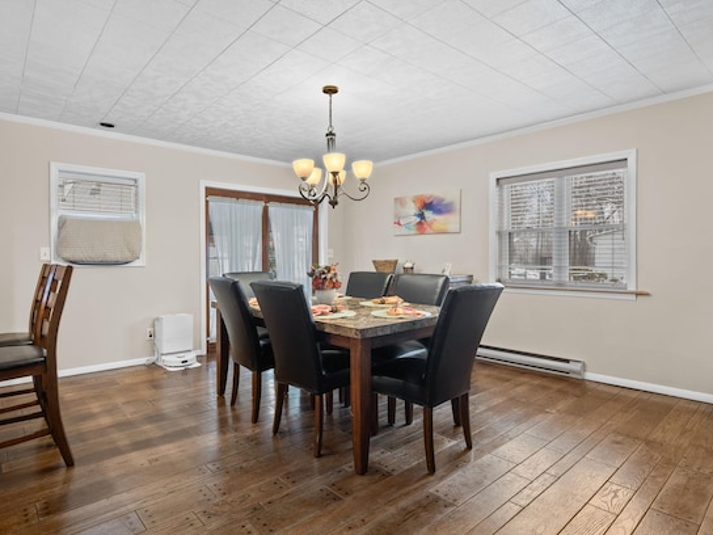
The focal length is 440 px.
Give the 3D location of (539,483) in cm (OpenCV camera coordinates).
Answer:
(89, 105, 217)

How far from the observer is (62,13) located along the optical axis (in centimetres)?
219

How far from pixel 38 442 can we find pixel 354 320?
2003 millimetres

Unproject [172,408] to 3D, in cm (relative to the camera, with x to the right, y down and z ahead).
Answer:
(-134, 102, 316)

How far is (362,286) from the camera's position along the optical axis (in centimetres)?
395

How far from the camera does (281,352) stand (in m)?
2.55

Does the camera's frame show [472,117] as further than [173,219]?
No

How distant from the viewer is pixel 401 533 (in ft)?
5.81

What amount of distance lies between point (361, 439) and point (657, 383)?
2.74 meters

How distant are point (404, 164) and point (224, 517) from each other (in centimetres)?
440

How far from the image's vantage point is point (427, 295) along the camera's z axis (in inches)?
136

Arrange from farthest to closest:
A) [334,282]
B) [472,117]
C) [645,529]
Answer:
[472,117], [334,282], [645,529]

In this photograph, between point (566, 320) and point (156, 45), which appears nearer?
point (156, 45)

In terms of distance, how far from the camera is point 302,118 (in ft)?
12.7

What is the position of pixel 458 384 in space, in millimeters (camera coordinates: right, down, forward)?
(550, 638, 2412)

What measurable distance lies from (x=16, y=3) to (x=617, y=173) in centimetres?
424

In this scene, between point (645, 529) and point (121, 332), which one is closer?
point (645, 529)

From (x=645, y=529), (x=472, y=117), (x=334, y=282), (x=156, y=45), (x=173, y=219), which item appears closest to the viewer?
(x=645, y=529)

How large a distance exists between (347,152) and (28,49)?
317 centimetres

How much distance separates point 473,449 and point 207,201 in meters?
3.83

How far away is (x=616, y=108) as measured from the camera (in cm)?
369

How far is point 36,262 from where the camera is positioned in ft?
12.6

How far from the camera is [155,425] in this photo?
9.34 feet
